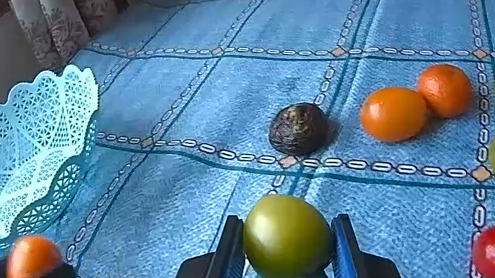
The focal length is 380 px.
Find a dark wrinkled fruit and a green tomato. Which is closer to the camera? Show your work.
Dark wrinkled fruit: pixel (299, 130), depth ≈ 24.7 cm
Green tomato: pixel (286, 236), depth ≈ 10.7 cm
Depths: 10.7 < 24.7
Closer: green tomato
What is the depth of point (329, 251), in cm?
11.1
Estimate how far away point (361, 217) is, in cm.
21.1
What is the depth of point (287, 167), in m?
0.251
